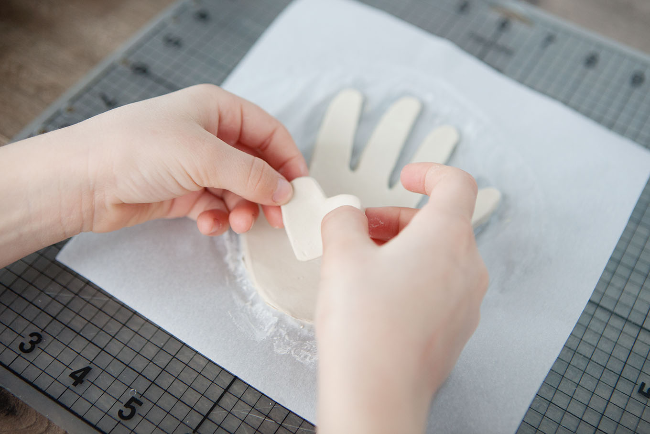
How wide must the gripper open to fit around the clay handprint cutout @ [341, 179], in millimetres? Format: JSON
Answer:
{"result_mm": 85}
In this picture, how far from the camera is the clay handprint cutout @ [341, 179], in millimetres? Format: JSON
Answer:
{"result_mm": 258}
